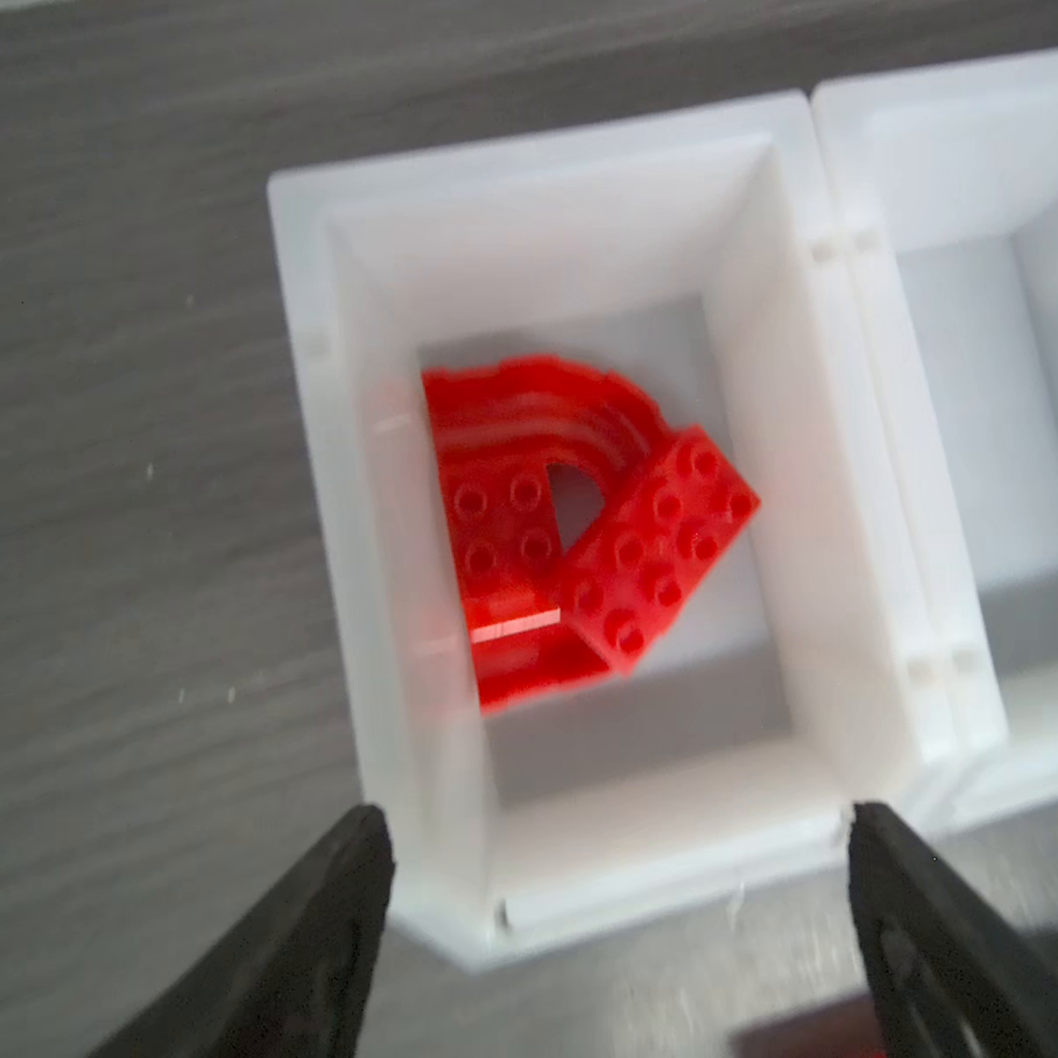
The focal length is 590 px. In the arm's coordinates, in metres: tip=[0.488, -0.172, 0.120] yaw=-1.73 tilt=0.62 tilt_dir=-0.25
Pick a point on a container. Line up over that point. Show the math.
Container: at (532, 146)
Going straight down, the gripper lands at: (587, 720)
Gap right in the picture ~ -0.015 m
Gap up in the picture ~ 0.126 m
Picture right, in the arm's axes = (cos(yaw), sin(yaw)) = (cos(-1.73), sin(-1.73)) = (-0.159, -0.987)
Picture up, in the arm's axes = (-sin(yaw), cos(yaw)) = (0.987, -0.159)
Move = gap right * picture right + gap up * picture up = -0.015 * (-0.159, -0.987) + 0.126 * (0.987, -0.159) = (0.127, -0.005) m
Goal = tip + move = (0.488, -0.172) + (0.127, -0.005) = (0.615, -0.177) m
Length of the move = sqrt(0.127**2 + (-0.005)**2) = 0.127 m
Lined up before the move (within 0.02 m)? 0.127 >= 0.02, so no
